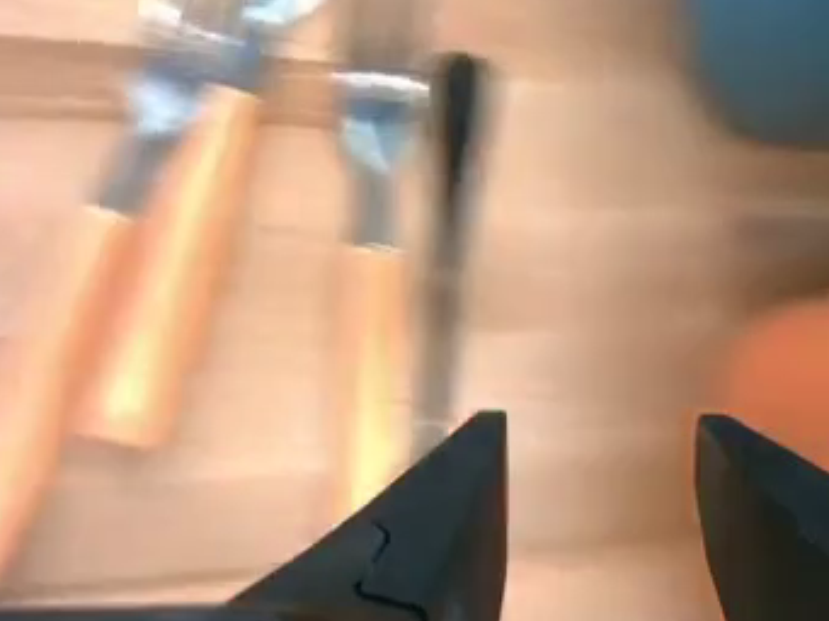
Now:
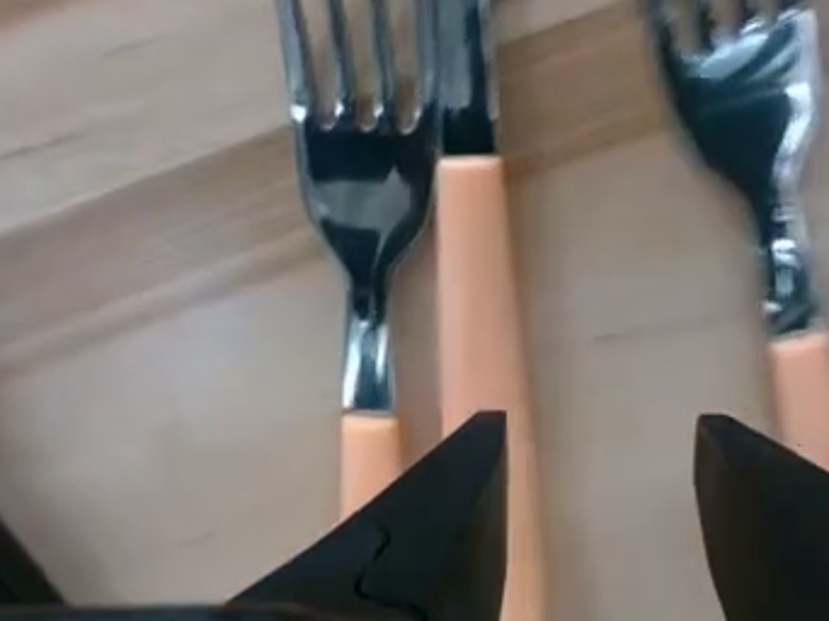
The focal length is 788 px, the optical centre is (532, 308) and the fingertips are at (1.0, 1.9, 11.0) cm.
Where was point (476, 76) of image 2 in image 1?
[252, 63]
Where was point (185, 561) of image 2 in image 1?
out of view
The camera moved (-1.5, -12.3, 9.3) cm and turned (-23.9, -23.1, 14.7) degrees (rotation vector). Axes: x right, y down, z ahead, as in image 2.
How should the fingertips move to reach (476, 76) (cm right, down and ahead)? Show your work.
Same point in image 1: (252, 63)
Lens distortion: small
Without the rotation = (252, 63) rotated by (23.9, 23.1, -14.7) degrees = (451, -279)
Parallax in y = -279 - 76 = -355 px
Pixels from centre = -279 - 308 = -587 px
Depth = (focal length * move down - pixels from centre * move ahead) / parallax = (788 * (-12.3) - (-587) * 9.3) / (-355) = (-9692.4 - (-5459.1)) / (-355) = -4233.3 / (-355) = 11.9 cm
Right of the camera = (x - centre x) * depth / focal length = (476 - 532) * 11.9 / 788 = -0.8 cm
Down from the camera = (y - centre y) * depth / focal length = (76 - 308) * 11.9 / 788 = -3.5 cm
Offset = (right, down, depth) - fingertips = (-0.8, -3.5, 11.9) - (1.0, 1.9, 11.0) = (-1.8, -5.4, 0.9) cm
Between the fingers? no
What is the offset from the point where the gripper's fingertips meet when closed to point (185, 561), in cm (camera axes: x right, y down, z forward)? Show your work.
Same point in image 1: out of view, so can't triangulate
Depth by eye: about 16.2 cm
Right of the camera = (x - centre x) * depth / focal length = (185 - 532) * 16.2 / 788 = -7.1 cm
Down from the camera = (y - centre y) * depth / focal length = (561 - 308) * 16.2 / 788 = 5.2 cm
Offset = (right, down, depth) - fingertips = (-7.1, 5.2, 16.2) - (1.0, 1.9, 11.0) = (-8.1, 3.3, 5.2) cm
Between the fingers? no
